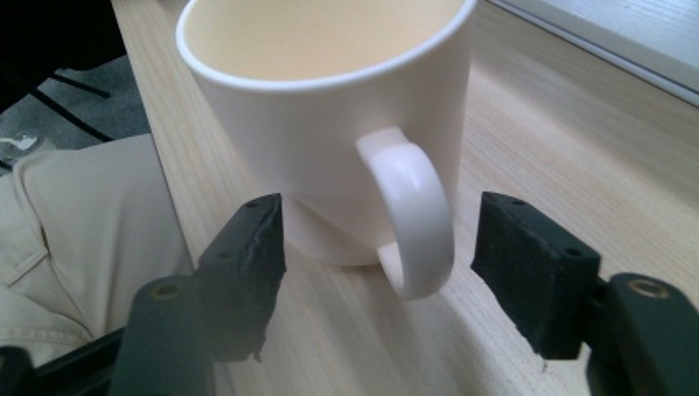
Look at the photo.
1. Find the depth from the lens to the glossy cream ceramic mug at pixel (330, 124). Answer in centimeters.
8.6
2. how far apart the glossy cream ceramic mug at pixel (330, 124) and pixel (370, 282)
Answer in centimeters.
7.7
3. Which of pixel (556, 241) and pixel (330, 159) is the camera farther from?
pixel (330, 159)
